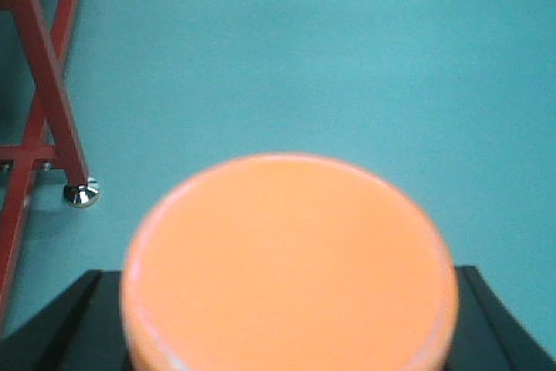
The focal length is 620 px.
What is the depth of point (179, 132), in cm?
153.0
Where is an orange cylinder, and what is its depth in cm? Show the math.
Location: (288, 260)
Endpoints: (122, 307), (457, 307)
Apparent size = 457 - 122 = 335 px
Physical size ≈ 4.8 cm
Distance = focal length × physical size / apparent size = 620 × 4.8 / 335 = 8.9 cm
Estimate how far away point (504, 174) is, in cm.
145.5
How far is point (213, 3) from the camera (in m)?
1.918
